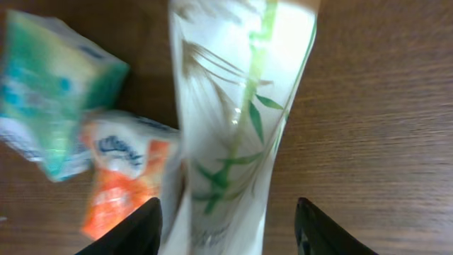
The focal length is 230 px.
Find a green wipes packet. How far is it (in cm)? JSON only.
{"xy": [64, 76], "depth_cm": 11.2}
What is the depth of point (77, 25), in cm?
13.2
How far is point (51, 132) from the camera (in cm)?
12.2
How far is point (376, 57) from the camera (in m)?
0.094
